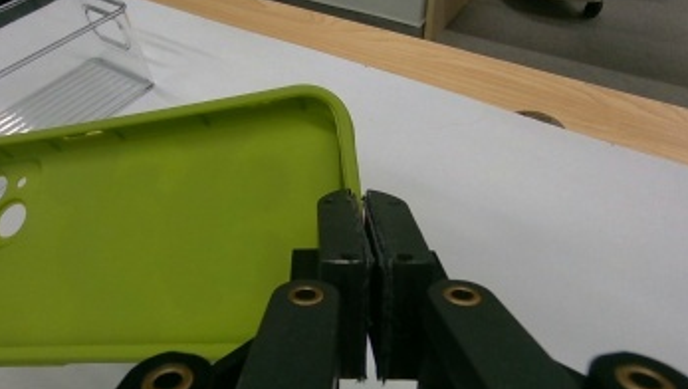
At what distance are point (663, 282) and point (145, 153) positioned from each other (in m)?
0.266

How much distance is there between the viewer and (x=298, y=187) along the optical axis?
0.372 ft

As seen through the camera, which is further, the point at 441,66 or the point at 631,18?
the point at 631,18

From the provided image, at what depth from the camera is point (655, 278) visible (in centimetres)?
24.2

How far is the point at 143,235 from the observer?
119 mm

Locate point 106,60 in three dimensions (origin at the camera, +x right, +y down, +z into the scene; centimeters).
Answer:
(-19.2, -10.8, 33.9)

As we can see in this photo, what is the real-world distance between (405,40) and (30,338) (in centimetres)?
41.8

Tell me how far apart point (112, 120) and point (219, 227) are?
0.056 m

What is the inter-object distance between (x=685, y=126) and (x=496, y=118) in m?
0.152

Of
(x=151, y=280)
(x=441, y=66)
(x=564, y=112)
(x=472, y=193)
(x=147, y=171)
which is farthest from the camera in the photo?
(x=441, y=66)

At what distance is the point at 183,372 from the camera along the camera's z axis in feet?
0.192

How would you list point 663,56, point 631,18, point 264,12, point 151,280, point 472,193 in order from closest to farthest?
1. point 151,280
2. point 472,193
3. point 264,12
4. point 663,56
5. point 631,18

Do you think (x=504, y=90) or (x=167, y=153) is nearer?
(x=167, y=153)

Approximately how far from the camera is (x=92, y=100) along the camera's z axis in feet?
1.121

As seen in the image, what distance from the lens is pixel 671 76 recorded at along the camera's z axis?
53.27 inches

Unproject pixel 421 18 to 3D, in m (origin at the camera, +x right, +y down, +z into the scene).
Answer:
(0.257, -0.588, 1.464)

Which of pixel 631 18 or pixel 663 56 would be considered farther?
pixel 631 18

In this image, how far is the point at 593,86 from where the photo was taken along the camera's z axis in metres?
0.389

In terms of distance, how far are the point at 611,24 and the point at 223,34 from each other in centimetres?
160.2

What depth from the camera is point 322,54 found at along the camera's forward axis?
15.83 inches

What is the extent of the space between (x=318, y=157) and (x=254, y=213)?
2.3 cm

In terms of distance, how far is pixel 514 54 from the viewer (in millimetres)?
1469

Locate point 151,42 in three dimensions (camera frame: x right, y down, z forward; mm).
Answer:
(-198, -156, 434)
